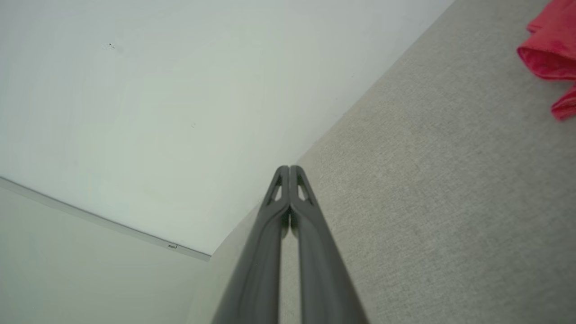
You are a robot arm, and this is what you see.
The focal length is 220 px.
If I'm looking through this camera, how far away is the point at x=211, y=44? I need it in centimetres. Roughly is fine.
About 54 centimetres.
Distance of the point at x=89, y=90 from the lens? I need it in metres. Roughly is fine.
I'd estimate 0.62 metres.
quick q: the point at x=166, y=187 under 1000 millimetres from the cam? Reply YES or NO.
YES
